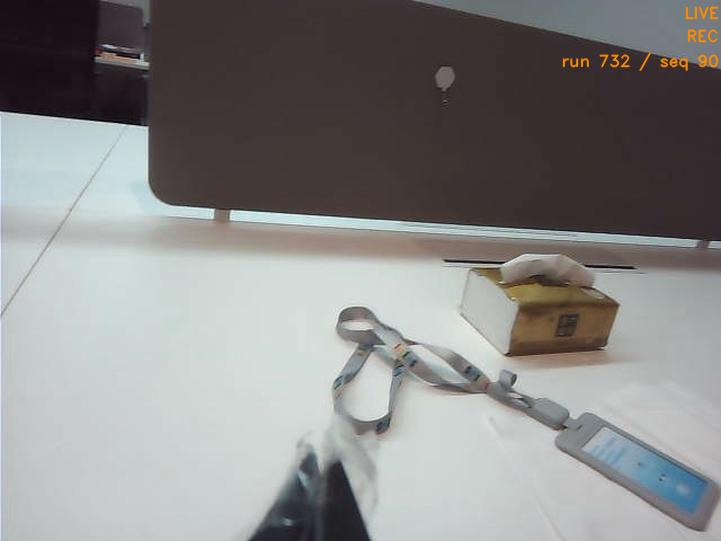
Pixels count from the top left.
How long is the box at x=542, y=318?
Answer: 16.8 cm
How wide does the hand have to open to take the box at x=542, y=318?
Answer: 7.8 cm
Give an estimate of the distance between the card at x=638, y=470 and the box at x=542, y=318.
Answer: 17.4 cm
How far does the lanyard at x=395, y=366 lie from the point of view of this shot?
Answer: 47.0 cm
